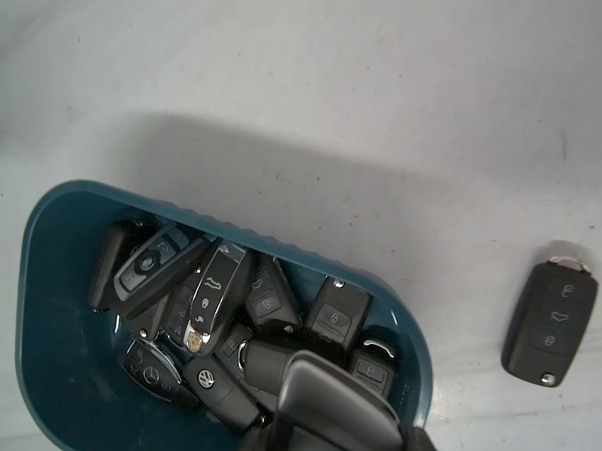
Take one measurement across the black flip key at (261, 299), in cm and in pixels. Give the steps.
Physical size: about 3.2 cm
Edge pixels: (246, 306), (290, 287)
Apparent size = sqrt((290 - 246)^2 + (306 - 287)^2) = 48 px
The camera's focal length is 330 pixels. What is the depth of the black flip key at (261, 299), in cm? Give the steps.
Distance from the camera = focal length * physical size / apparent size = 330 * 3.2 / 48 = 22.0 cm
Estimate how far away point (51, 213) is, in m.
0.20
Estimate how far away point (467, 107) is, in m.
0.19
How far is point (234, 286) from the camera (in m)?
0.20
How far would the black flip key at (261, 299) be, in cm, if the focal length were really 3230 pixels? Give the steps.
Distance from the camera = focal length * physical size / apparent size = 3230 * 3.2 / 48 = 215.3 cm
